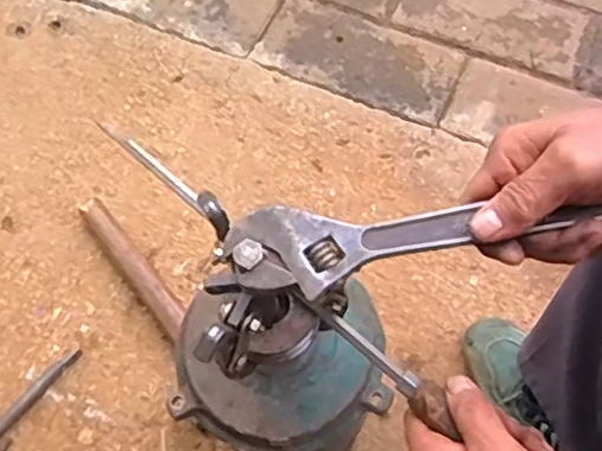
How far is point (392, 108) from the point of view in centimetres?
103.9

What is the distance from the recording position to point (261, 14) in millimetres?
1119

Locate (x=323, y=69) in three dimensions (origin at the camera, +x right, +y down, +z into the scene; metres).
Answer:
(0.034, -0.233, 1.069)

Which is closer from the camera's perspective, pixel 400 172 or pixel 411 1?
pixel 400 172

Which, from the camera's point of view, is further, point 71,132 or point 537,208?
point 71,132

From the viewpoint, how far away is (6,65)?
43.14 inches

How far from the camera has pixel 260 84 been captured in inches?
41.71

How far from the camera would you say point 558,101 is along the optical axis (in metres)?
1.054

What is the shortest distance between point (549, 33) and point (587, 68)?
83 millimetres

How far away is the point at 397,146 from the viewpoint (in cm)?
101.0

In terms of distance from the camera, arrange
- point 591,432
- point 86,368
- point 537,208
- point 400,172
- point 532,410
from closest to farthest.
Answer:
point 537,208 < point 591,432 < point 532,410 < point 86,368 < point 400,172

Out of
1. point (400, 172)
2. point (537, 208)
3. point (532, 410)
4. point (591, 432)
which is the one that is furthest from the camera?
point (400, 172)

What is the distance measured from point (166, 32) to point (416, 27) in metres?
0.384

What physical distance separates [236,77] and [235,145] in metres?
0.118

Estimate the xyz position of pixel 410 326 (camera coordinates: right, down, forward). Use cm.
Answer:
(13.6, 12.6, 89.8)

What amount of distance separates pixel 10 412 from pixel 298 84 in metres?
0.572

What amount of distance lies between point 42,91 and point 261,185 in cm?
36.3

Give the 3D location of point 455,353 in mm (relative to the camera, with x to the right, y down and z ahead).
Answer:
(189, 156, 882)

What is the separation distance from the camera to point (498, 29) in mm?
1100

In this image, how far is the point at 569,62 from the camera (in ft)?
3.496

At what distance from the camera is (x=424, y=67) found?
1.066 meters

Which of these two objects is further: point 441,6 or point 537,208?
point 441,6
